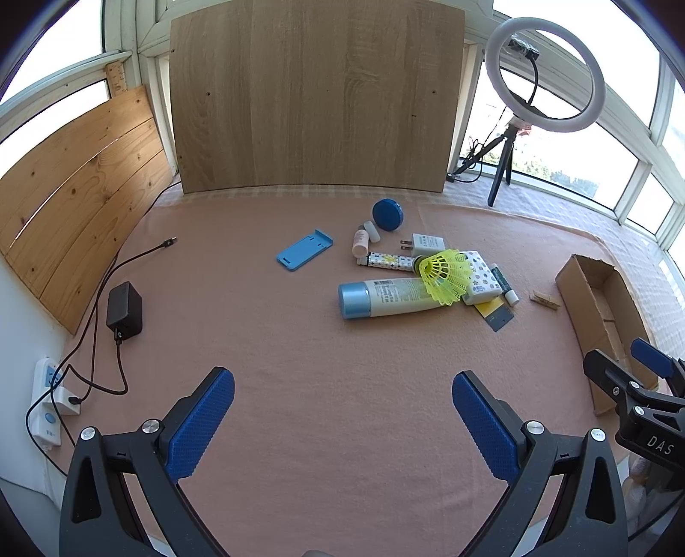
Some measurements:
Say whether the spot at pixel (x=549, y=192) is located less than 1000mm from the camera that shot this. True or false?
True
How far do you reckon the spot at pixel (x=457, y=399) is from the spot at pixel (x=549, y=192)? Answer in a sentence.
My estimate is 843mm.
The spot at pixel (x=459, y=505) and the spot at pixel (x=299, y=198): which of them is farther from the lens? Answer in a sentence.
It's the spot at pixel (x=299, y=198).
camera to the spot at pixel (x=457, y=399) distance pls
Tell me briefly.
Somewhere near 101mm.
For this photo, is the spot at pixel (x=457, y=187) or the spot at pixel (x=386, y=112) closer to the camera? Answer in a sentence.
The spot at pixel (x=386, y=112) is closer.
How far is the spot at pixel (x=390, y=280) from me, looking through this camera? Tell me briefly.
Estimated at 304mm.
